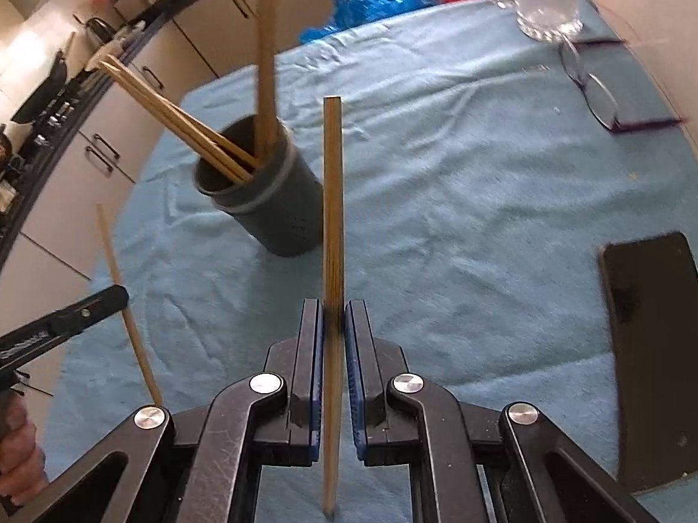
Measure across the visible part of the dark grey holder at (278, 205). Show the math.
Real size: about 6.9 cm
Edge pixels: (234, 217), (311, 171)
Apparent size = sqrt((311 - 234)^2 + (217 - 171)^2) = 90 px
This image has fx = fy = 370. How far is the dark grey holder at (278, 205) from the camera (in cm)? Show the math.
Distance = focal length * real size / apparent size = 370 * 6.9 / 90 = 28.4 cm
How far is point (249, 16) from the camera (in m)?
1.413
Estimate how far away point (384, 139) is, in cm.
35.7
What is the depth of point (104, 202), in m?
1.076
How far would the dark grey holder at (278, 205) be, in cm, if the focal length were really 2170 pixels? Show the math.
Distance = focal length * real size / apparent size = 2170 * 6.9 / 90 = 166.4 cm
